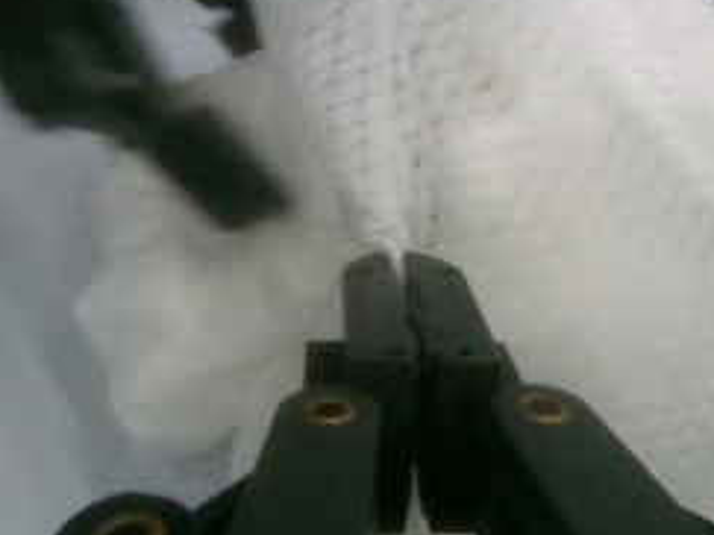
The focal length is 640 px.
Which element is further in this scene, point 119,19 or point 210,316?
point 210,316

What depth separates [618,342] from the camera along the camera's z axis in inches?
5.25

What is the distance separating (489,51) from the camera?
14.8 centimetres

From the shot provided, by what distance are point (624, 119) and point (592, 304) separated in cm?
4.5

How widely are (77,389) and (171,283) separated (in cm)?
7.7

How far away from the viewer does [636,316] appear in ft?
0.44

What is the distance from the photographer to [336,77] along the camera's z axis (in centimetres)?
13.3

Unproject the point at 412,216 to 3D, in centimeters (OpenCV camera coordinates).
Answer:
(1.1, -1.0, 12.7)

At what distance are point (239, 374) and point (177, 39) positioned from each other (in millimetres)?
212

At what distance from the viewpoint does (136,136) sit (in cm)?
15.7

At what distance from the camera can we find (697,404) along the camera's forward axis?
0.13 metres

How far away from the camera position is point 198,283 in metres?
0.18

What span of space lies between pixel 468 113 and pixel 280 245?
0.07m

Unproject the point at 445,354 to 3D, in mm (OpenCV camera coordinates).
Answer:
(11, 11, 80)

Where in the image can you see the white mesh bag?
[627, 186]

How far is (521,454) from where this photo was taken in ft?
0.21
